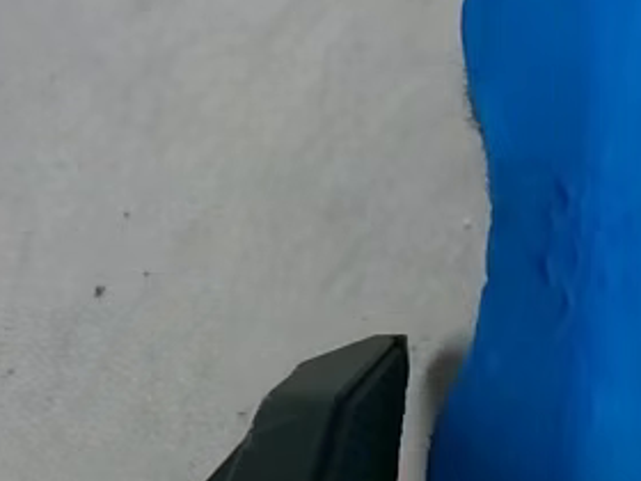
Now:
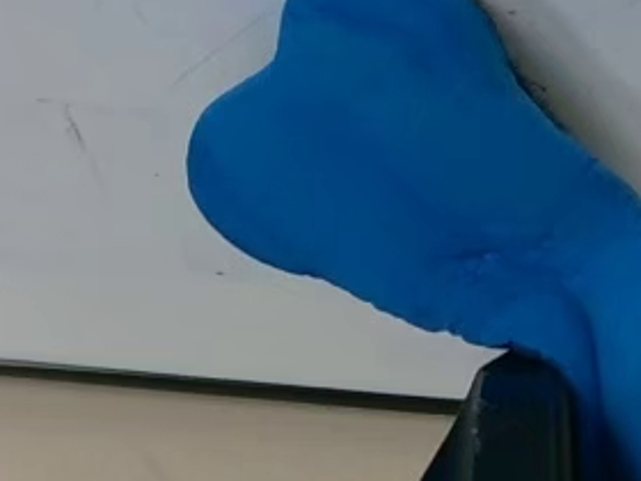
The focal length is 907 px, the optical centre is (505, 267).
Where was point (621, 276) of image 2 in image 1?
moved
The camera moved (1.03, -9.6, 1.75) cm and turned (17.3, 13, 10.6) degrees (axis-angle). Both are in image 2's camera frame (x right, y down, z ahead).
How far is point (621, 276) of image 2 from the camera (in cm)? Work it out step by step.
Match in image 1: it moved, so can't triangulate
Depth by eye: about 9.1 cm
